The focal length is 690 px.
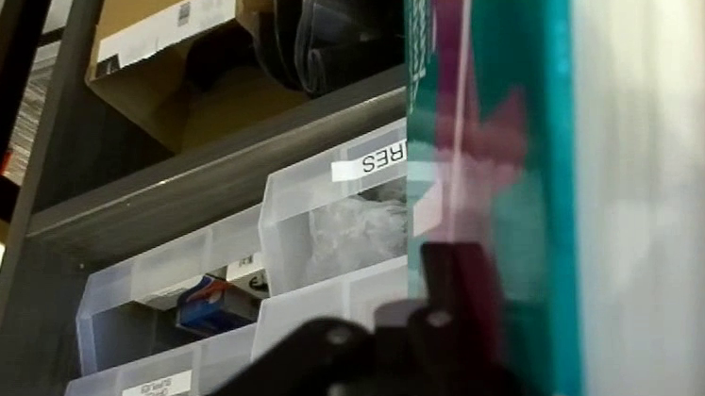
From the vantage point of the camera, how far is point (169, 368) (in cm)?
62.1

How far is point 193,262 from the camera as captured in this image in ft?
2.225

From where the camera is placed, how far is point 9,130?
107.4 centimetres

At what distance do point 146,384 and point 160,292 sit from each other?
0.342ft

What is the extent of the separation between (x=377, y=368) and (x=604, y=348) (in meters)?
0.059

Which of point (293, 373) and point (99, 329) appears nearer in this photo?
point (293, 373)

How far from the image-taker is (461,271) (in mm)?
141

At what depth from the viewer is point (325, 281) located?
1.691 feet

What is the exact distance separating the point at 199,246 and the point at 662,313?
2.100 feet

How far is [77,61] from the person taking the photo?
85.8 cm

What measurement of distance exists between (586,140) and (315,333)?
6.8 cm

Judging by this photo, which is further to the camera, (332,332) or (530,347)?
(332,332)

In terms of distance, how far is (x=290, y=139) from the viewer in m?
0.580

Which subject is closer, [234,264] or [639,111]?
[639,111]

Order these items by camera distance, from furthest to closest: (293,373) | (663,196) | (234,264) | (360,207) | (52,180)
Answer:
(52,180) > (234,264) > (360,207) > (293,373) > (663,196)

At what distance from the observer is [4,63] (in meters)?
1.096

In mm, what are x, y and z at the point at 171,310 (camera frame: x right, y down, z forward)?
(-211, 132, 814)

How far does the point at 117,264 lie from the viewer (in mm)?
750

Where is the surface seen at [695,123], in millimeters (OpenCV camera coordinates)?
(32, -7, 64)

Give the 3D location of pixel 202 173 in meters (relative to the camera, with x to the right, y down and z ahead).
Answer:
(-0.133, -0.021, 0.623)

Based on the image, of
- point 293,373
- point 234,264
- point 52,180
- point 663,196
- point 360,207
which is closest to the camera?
point 663,196

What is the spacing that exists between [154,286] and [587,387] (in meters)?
0.680
